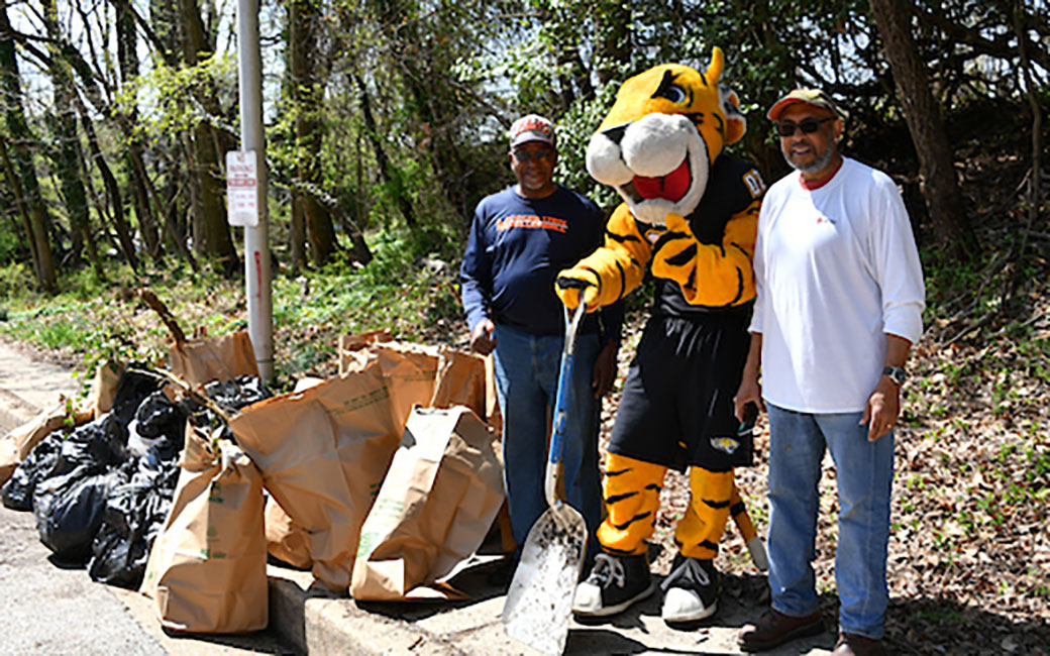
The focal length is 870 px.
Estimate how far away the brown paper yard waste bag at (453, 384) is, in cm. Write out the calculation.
Edge pixels: (456, 349), (442, 408)
Physical size ≈ 29.7 cm
Size in pixels = √((456 − 442)² + (408 − 349)²) = 61 px
Depth = focal length × physical size ÷ size in pixels = 870 × 29.7 ÷ 61 = 423.6 cm
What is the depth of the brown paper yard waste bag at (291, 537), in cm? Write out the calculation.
Edge pixels: (268, 495), (309, 569)
Physical size ≈ 39.4 cm
Size in pixels = √((309 − 268)² + (569 − 495)²) = 85 px
Depth = focal length × physical size ÷ size in pixels = 870 × 39.4 ÷ 85 = 403.3 cm
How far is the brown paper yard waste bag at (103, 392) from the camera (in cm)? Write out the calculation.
Edge pixels: (111, 359), (95, 418)
Physical size ≈ 35.8 cm
Size in pixels = √((111 − 95)² + (418 − 359)²) = 61 px
Depth = focal length × physical size ÷ size in pixels = 870 × 35.8 ÷ 61 = 510.6 cm
